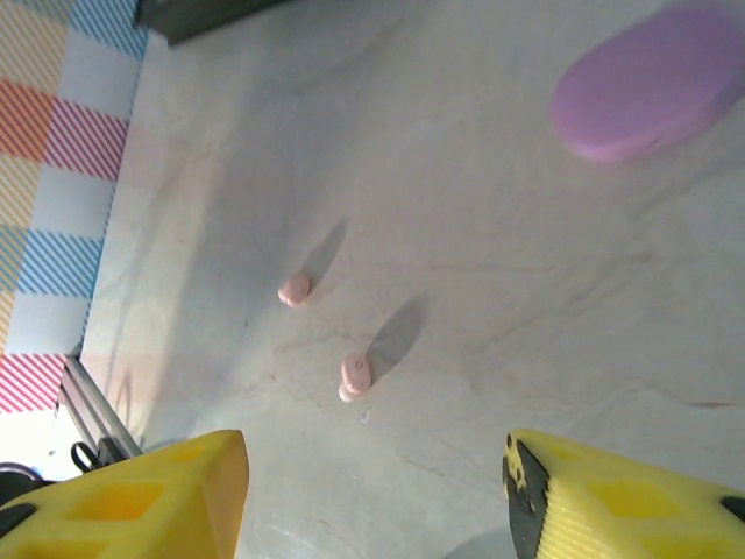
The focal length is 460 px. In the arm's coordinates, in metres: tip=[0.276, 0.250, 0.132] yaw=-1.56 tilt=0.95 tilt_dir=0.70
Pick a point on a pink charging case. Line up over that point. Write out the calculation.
Pink charging case: at (660, 80)
Where the gripper would land: (576, 417)
Error right in the image: about 0.048 m
Error up in the image: about 0.111 m
Image right, in the arm's axes = (cos(yaw), sin(yaw)) = (cos(-1.56), sin(-1.56)) = (0.011, -1.000)
Image up, in the arm's axes = (-sin(yaw), cos(yaw)) = (1.000, 0.011)
Move = error right * image right + error up * image up = 0.048 * (0.011, -1.000) + 0.111 * (1.000, 0.011) = (0.112, -0.047) m
Target = tip + move = (0.276, 0.250) + (0.112, -0.047) = (0.388, 0.203) m
Distance to move = sqrt(0.112^2 + (-0.047)^2) = 0.121 m
Lined up before moving (within 0.02 m)? 0.121 >= 0.02, so no
